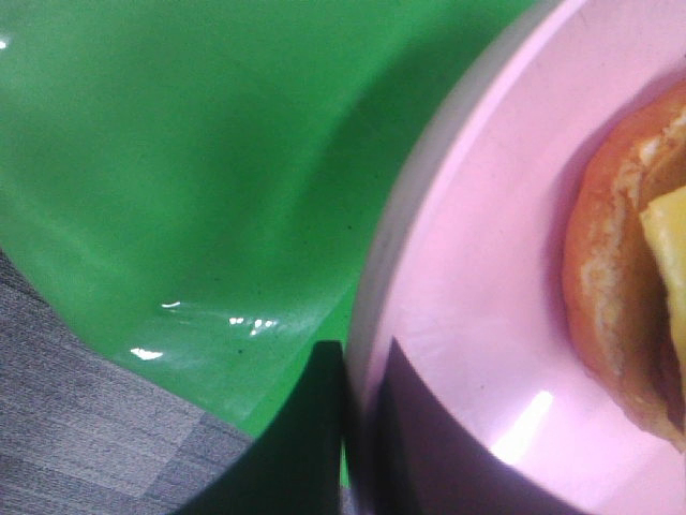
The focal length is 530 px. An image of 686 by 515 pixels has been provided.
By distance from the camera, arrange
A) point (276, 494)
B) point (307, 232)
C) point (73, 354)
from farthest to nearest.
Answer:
point (73, 354) → point (307, 232) → point (276, 494)

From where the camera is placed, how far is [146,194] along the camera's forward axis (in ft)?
0.579

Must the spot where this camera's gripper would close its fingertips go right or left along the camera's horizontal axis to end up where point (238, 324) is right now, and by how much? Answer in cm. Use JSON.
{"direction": "left", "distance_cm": 4.5}

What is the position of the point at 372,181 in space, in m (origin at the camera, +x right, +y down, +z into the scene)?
(0.012, -0.022, 0.215)

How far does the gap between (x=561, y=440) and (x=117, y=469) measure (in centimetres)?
101.5

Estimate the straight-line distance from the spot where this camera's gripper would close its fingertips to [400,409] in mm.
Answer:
32

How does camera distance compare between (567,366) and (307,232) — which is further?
(307,232)

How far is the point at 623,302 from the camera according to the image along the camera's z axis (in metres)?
0.131

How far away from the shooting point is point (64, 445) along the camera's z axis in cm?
92.0

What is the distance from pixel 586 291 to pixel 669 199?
28mm

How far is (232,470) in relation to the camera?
7.2 cm

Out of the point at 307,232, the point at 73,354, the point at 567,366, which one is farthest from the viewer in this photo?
the point at 73,354

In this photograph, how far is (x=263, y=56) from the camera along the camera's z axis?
182mm

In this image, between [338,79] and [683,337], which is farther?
[338,79]

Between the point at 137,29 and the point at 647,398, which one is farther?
the point at 137,29

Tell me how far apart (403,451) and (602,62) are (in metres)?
0.098

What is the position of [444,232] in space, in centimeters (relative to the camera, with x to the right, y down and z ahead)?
(2.2, -0.1, 11.7)

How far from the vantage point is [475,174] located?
0.385 feet

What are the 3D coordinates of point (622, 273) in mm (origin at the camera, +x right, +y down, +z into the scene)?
(67, 9, 130)

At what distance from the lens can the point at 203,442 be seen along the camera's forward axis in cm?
102.0

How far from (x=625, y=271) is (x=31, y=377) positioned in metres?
0.932

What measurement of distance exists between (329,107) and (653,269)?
4.66 inches

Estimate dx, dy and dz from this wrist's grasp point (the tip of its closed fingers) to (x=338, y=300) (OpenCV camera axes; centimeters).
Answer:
(-0.7, -1.3, 10.7)

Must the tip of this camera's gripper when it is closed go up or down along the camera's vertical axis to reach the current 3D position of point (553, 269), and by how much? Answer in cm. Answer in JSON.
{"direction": "up", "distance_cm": 3.1}

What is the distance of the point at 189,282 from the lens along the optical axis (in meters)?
0.191

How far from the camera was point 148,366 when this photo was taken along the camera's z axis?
193 millimetres

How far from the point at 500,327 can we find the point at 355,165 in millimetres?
97
